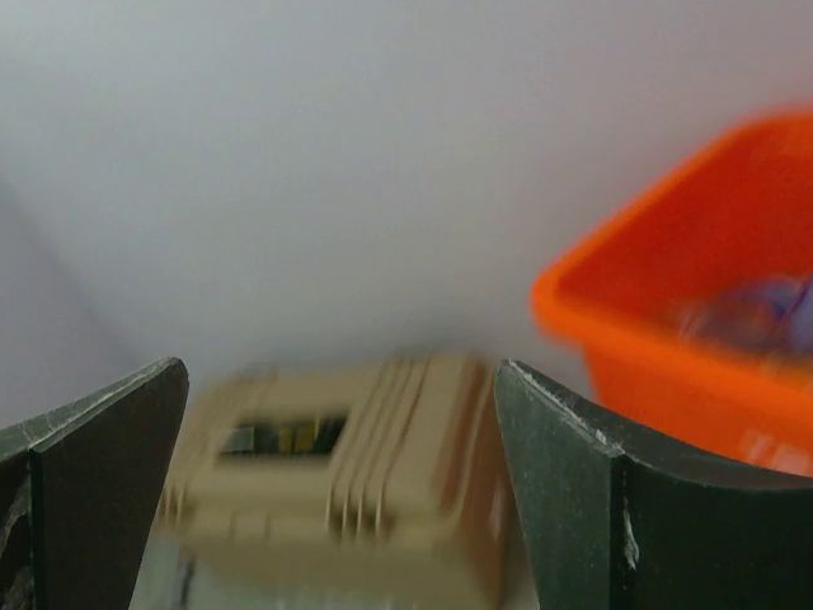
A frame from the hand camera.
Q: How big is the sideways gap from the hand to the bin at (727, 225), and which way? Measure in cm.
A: right by 30.2
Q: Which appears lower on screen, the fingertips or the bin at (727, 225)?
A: the fingertips
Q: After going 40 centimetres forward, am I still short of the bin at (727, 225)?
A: no
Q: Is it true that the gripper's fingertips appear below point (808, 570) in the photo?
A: no
